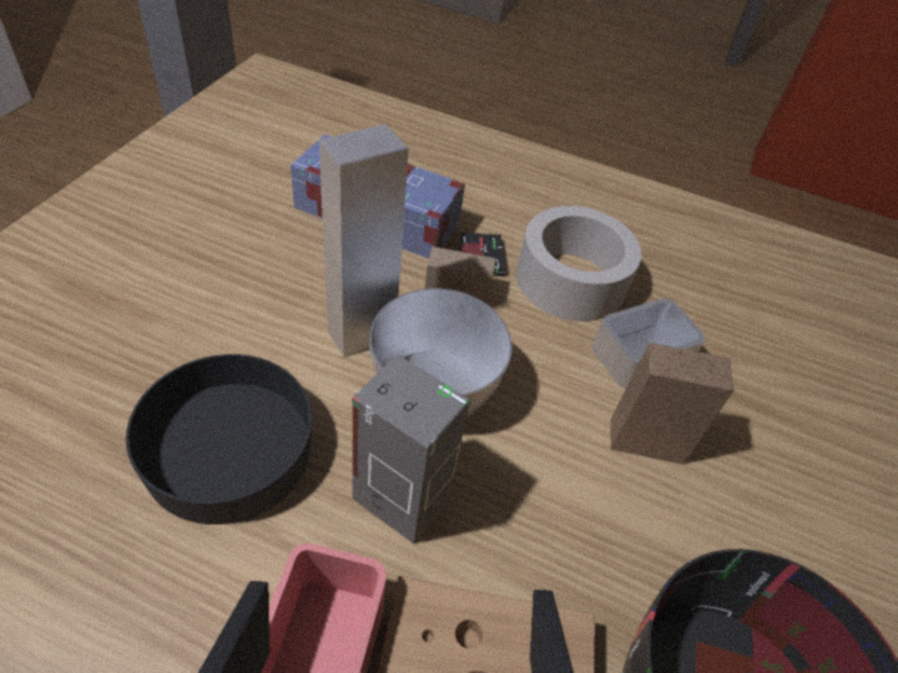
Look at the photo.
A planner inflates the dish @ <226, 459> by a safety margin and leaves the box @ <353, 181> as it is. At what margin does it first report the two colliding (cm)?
5.7 centimetres
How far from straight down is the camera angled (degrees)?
42 degrees
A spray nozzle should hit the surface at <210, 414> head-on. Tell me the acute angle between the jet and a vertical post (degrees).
0 degrees
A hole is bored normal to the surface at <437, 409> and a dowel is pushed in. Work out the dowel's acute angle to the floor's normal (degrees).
0 degrees
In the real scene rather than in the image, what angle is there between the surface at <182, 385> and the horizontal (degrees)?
85 degrees
